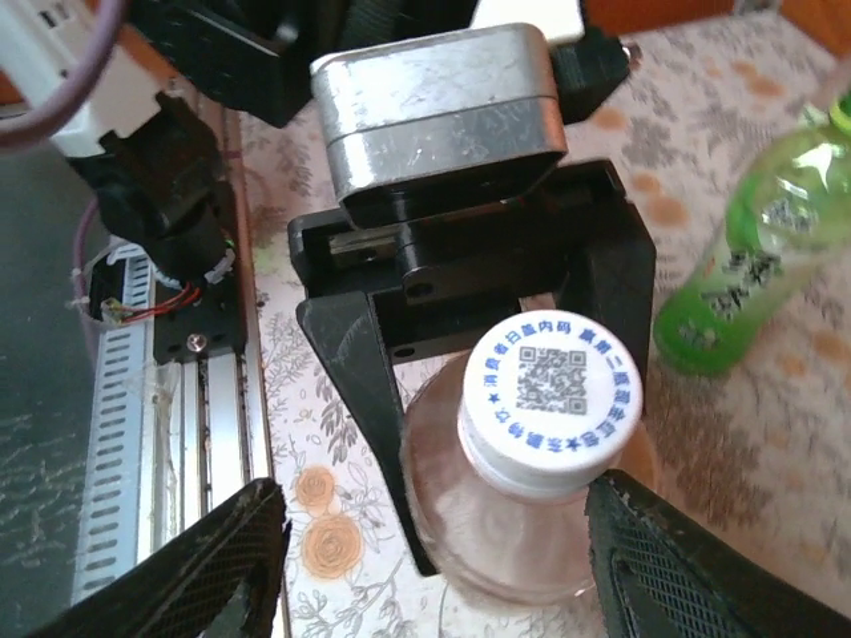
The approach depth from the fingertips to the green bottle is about 18.5 cm.
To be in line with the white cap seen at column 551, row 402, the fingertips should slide 1.7 cm to the right.
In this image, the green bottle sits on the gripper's right.
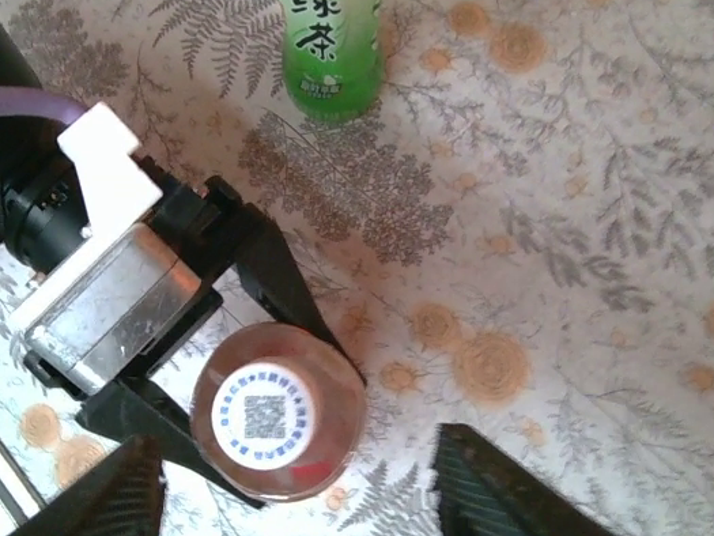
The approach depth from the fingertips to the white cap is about 4.1 cm.
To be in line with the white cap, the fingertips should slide 1.0 cm to the left.
